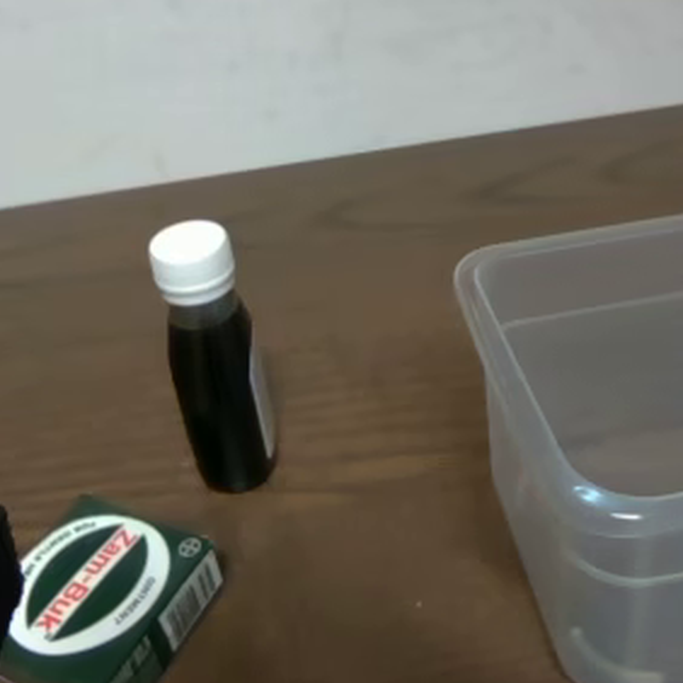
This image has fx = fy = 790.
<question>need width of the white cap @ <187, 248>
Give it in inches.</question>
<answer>Roughly 1.2in</answer>
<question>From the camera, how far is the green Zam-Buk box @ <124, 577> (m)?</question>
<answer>Roughly 0.279m</answer>
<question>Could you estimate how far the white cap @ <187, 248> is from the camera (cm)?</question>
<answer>Roughly 29.8cm</answer>
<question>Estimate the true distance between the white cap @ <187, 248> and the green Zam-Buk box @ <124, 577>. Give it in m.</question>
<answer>Roughly 0.121m</answer>
